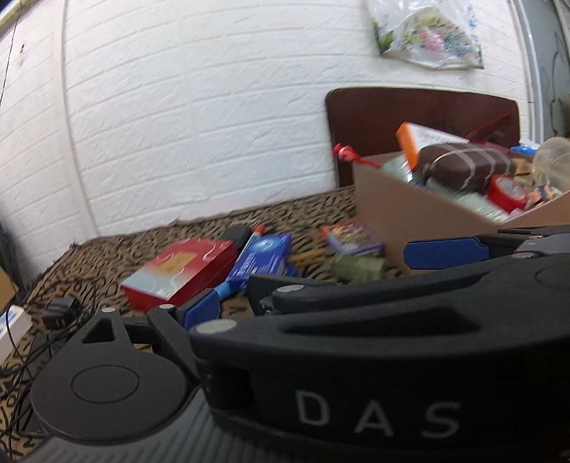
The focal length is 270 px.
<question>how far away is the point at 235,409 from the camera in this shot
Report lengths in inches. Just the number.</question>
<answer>1.8</answer>
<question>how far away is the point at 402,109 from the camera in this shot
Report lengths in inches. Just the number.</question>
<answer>21.8</answer>
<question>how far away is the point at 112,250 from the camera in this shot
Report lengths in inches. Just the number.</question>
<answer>18.2</answer>
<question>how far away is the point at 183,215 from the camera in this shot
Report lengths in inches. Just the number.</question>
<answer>21.4</answer>
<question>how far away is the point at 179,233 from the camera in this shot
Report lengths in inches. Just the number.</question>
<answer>19.8</answer>
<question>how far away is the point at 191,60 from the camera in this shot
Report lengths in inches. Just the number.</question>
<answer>17.0</answer>
